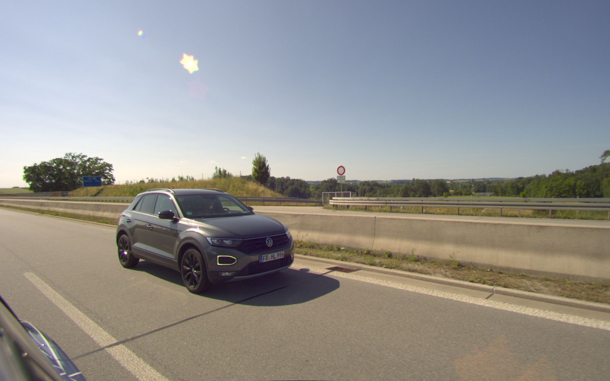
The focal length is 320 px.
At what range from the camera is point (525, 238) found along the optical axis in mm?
5354

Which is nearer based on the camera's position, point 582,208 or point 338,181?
point 582,208

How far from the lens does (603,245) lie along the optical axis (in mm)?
4741

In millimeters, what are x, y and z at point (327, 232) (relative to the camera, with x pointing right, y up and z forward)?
(694, -1069, 8067)

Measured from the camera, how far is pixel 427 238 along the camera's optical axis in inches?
254

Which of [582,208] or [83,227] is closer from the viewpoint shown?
[582,208]

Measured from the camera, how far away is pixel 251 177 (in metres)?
45.6

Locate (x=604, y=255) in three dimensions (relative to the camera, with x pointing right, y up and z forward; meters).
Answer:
(4.56, -0.95, 4.74)

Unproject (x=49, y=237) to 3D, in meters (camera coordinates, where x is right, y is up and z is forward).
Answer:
(-9.25, -1.74, 11.69)

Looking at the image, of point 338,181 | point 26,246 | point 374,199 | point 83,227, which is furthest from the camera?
point 338,181

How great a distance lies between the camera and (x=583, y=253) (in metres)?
4.86

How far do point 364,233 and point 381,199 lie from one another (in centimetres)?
1354

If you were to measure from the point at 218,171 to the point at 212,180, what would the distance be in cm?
172

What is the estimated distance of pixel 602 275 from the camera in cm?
463

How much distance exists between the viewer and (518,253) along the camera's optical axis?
17.8 ft

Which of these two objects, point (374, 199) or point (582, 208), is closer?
point (582, 208)

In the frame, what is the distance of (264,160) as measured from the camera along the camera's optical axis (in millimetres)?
45526

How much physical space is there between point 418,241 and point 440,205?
12452mm

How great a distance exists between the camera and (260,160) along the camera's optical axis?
45.6 metres

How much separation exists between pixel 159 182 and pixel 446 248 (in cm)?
7164

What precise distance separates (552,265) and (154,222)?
762 cm

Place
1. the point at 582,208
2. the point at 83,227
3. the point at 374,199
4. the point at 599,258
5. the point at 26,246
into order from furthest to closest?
1. the point at 374,199
2. the point at 83,227
3. the point at 582,208
4. the point at 26,246
5. the point at 599,258

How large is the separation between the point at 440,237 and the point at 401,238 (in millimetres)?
788
